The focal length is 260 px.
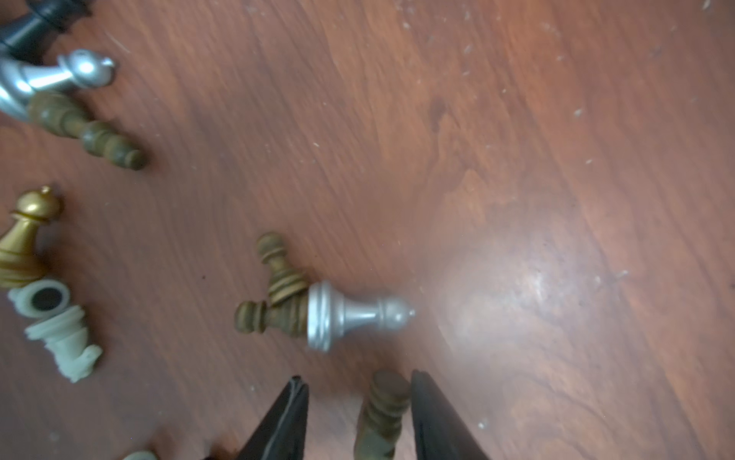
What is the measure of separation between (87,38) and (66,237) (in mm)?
89

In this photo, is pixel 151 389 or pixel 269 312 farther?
pixel 151 389

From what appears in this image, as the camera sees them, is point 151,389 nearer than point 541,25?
No

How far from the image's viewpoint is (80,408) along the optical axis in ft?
0.430

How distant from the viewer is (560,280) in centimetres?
10.6

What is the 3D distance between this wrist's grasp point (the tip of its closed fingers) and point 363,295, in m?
0.031

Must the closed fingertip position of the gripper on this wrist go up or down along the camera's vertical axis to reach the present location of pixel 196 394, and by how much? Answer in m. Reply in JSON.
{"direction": "down", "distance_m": 0.023}

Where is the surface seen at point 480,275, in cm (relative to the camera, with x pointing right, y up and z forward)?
(5.0, -1.7, 10.9)

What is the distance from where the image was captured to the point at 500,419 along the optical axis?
0.367 feet

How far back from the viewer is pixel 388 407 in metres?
0.102

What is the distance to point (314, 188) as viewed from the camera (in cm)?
11.4

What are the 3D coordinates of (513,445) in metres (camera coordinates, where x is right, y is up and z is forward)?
(0.066, -0.087, 0.112)

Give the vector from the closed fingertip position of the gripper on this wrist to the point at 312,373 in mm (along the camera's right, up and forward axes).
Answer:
(-24, -10, 23)

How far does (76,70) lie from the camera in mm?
107

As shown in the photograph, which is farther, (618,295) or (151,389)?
(151,389)

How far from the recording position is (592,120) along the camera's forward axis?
0.101 m

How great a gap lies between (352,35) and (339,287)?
10.2 centimetres

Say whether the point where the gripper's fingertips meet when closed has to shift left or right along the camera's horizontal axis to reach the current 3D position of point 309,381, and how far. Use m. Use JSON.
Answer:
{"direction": "left", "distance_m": 0.025}

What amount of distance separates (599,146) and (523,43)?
0.048 metres

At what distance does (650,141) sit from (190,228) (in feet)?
0.644

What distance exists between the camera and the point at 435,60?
10.6 cm

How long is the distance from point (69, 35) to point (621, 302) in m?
0.270

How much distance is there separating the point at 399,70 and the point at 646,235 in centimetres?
11.7

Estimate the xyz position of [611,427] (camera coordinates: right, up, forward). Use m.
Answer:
(0.104, -0.077, 0.108)

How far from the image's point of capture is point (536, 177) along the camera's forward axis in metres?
0.105
